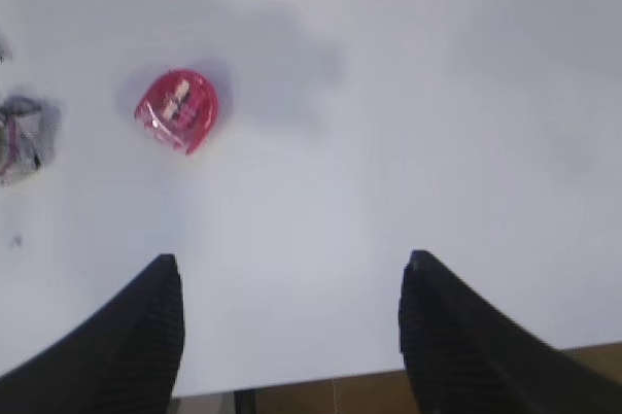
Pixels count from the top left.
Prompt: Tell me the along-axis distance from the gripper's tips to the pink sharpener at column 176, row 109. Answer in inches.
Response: 6.0

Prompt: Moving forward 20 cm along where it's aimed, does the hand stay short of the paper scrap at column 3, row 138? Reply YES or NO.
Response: NO

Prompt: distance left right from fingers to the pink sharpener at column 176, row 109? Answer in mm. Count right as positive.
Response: -56

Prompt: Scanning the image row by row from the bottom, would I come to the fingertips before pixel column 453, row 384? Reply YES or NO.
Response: NO

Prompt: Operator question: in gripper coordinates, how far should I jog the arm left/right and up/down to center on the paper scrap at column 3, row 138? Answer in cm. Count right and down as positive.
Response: [-13.9, 2.1]

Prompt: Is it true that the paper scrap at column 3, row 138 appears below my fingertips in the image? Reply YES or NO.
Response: NO

